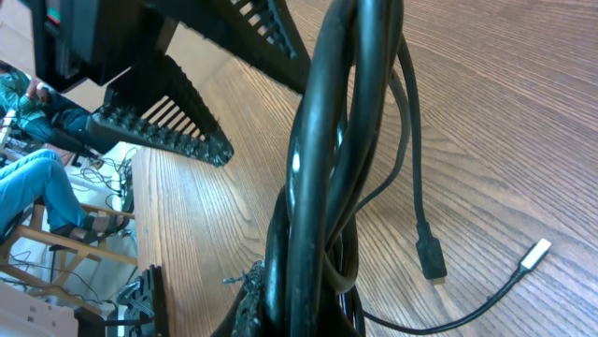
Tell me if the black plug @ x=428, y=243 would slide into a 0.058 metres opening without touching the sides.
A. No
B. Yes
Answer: B. Yes
